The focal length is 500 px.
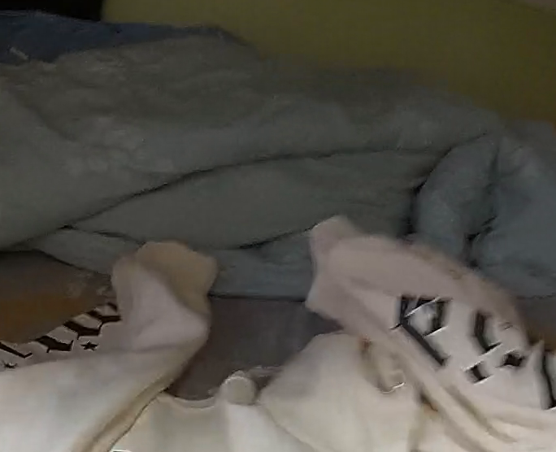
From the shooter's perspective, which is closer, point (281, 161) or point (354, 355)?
point (354, 355)

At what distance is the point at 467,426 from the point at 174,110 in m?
0.515

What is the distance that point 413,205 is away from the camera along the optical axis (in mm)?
723

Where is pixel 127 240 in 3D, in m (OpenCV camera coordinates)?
(-0.188, 0.013, 0.611)

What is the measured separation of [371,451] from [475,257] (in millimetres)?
488

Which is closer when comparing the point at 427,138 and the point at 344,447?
the point at 344,447

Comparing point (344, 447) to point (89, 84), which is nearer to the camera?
point (344, 447)

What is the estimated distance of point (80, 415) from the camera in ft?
0.983

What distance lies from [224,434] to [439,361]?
0.538 ft

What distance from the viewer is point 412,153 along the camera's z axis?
73.4 cm

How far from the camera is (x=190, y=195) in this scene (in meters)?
0.625

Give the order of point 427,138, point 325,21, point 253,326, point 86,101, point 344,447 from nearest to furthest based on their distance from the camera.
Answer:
point 344,447
point 253,326
point 86,101
point 427,138
point 325,21

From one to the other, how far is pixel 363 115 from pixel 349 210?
0.487 feet

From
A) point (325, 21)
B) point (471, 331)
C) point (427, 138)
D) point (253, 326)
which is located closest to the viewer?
point (471, 331)

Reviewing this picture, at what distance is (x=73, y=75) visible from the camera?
68.3 cm

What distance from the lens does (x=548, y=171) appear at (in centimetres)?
71.3

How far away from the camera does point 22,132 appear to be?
0.590 m

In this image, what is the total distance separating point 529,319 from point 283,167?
1.237 ft

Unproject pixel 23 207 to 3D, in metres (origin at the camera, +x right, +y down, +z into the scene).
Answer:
(-0.315, -0.035, 0.569)

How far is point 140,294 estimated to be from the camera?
48.6 centimetres

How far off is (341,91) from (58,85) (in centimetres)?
41.8

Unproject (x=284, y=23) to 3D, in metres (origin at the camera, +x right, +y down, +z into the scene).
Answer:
(0.007, -0.437, 1.014)

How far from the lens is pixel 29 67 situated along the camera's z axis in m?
0.691
